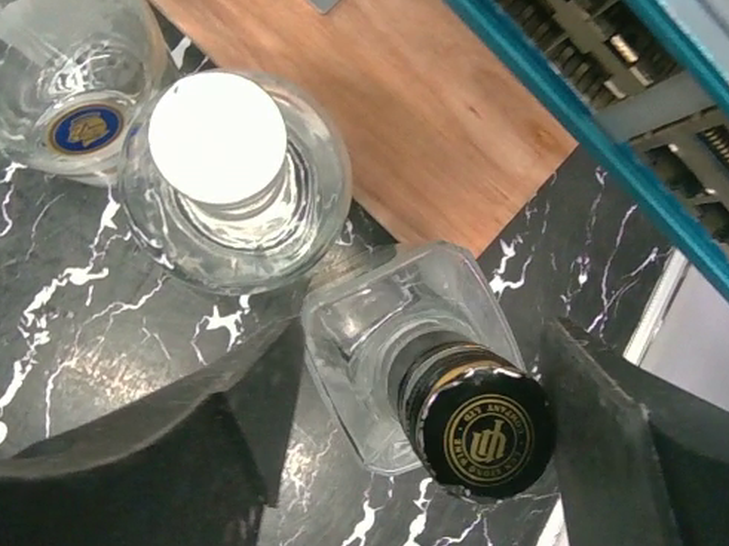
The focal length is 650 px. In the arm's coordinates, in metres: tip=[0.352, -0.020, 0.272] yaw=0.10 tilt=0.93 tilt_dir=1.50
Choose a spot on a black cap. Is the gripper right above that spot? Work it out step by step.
Black cap: at (477, 416)
Going straight down, the gripper lands at: (420, 326)
Error right in the picture ≈ 0.003 m
Error up in the picture ≈ -0.014 m
Picture right, in the arm's axes = (cos(yaw), sin(yaw)) = (cos(0.10), sin(0.10)) = (0.995, 0.100)
Picture up, in the arm's axes = (-sin(yaw), cos(yaw)) = (-0.100, 0.995)
Move = error right × picture right + error up × picture up = 0.003 × (0.995, 0.100) + (-0.014) × (-0.100, 0.995) = (0.004, -0.014) m
New position = tip + move = (0.352, -0.020) + (0.004, -0.014) = (0.356, -0.034) m
Length of the move = √(0.004² + (-0.014)²) = 0.015 m
Lined up (within 0.02 m)? 0.015 < 0.02, so yes
